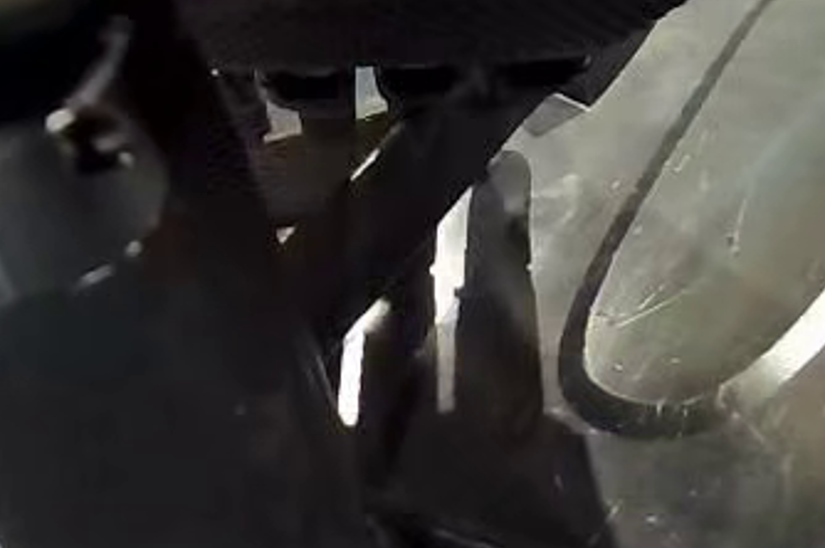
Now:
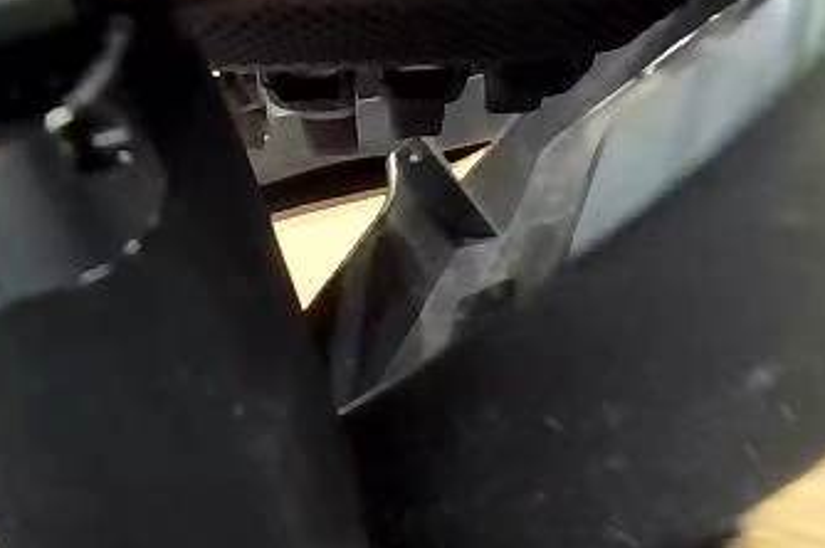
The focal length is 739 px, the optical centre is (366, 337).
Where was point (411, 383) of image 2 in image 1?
moved
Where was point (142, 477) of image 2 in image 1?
on the gripper
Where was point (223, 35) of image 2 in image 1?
on the gripper
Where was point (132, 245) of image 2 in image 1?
on the gripper
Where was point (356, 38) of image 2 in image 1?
on the gripper
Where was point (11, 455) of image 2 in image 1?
on the gripper
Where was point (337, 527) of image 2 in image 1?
on the gripper
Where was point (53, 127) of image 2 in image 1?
on the gripper
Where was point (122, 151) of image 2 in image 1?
on the gripper
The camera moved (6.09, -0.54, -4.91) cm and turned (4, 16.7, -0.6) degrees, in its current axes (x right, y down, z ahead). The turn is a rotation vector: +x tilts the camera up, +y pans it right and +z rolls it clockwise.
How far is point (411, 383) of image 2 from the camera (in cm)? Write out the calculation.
Same point in image 1: it moved, so can't triangulate
Estimated depth ≈ 8.3 cm
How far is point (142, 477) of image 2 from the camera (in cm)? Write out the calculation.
Same point in image 1: it moves with the camera, so can't triangulate
Estimated depth ≈ 6.3 cm
